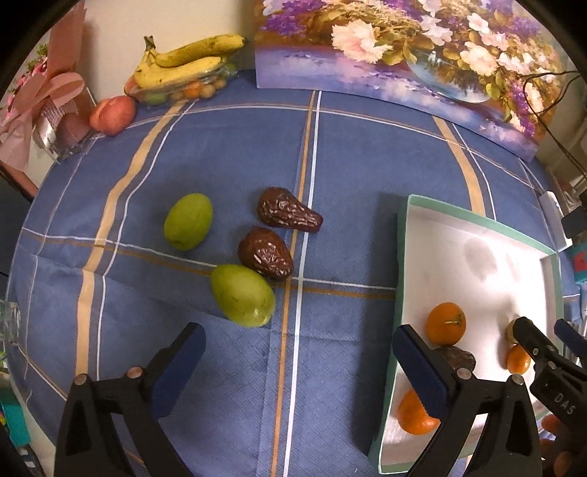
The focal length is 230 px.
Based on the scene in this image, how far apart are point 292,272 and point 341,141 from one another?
16.4cm

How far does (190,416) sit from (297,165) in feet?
0.83

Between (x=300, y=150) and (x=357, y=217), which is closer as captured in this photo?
(x=357, y=217)

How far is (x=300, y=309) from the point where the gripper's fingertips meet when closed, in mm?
39

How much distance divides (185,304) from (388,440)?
205 millimetres

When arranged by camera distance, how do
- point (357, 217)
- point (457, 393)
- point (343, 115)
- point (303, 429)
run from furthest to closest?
point (343, 115)
point (357, 217)
point (303, 429)
point (457, 393)

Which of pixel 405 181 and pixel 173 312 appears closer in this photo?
pixel 173 312

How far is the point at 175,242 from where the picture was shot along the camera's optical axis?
6.43 inches

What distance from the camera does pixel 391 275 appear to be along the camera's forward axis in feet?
0.59

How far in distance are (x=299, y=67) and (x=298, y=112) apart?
0.09 m

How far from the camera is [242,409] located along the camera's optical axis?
141 mm

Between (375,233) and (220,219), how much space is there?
0.14 metres

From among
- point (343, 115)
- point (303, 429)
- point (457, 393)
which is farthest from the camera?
point (343, 115)

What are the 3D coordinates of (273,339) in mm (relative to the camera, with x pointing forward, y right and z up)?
(161, -18, -62)

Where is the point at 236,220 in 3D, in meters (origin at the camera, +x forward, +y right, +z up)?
(0.194, -0.054, 0.033)

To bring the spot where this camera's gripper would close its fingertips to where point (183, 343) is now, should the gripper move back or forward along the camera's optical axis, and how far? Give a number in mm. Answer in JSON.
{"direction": "back", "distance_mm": 49}

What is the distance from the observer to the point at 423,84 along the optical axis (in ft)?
0.75

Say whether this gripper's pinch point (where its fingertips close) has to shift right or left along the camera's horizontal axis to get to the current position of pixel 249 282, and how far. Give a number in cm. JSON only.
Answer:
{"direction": "left", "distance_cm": 3.1}

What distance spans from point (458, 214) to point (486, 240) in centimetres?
6.4

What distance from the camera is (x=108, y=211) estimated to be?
0.656ft

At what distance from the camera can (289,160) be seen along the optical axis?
0.711 feet

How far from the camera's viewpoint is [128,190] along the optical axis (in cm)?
20.9

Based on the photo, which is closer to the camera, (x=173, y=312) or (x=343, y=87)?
(x=173, y=312)

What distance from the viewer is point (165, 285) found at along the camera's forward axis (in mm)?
173

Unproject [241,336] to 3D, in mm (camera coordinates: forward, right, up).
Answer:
(161, -42, -60)

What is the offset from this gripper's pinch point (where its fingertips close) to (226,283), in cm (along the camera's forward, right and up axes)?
(1.4, -4.7, 1.7)

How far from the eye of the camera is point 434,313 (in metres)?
0.15
